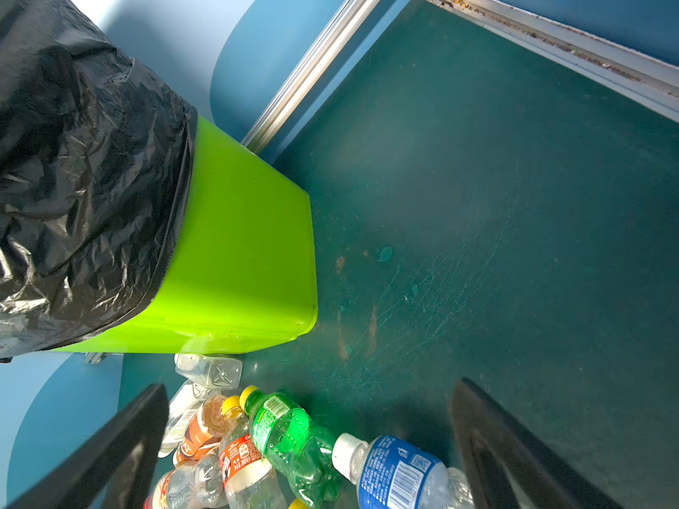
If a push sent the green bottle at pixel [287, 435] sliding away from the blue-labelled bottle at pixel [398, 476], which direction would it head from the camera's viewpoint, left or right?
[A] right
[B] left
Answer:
B
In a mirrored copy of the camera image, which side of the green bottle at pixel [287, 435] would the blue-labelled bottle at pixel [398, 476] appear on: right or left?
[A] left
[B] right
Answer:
A
